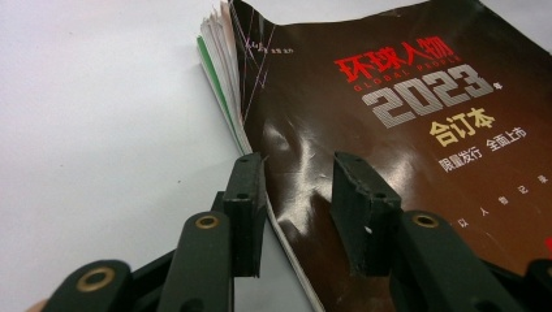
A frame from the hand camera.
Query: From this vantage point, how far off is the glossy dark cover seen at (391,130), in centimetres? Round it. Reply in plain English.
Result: From the viewpoint of this photo, the glossy dark cover seen at (391,130) is 12 cm away.
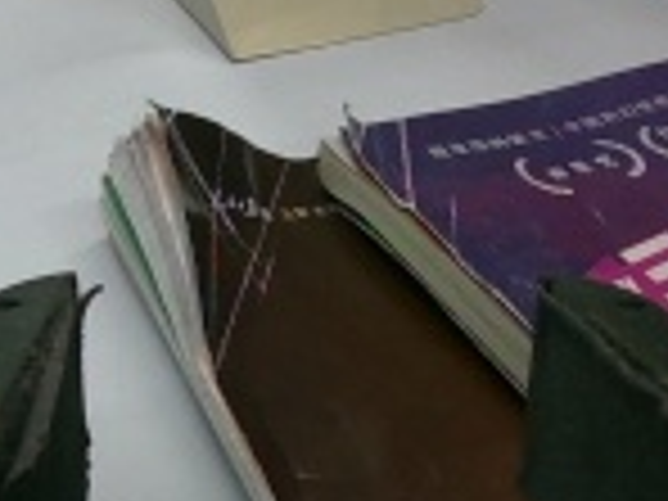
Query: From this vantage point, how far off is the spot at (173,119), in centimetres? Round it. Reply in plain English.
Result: From the viewpoint of this photo, the spot at (173,119) is 19 cm away.
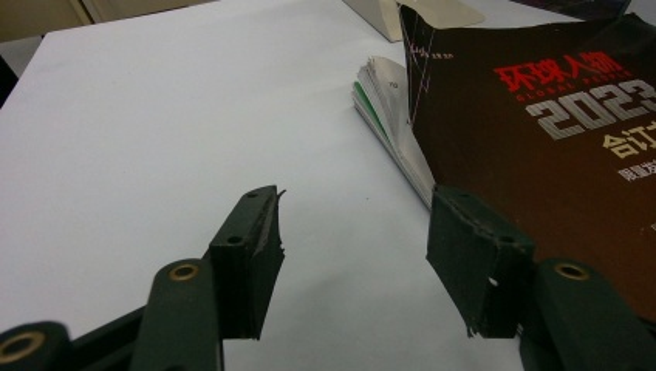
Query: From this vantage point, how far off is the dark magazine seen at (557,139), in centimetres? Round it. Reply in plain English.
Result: From the viewpoint of this photo, the dark magazine seen at (557,139) is 15 cm away.
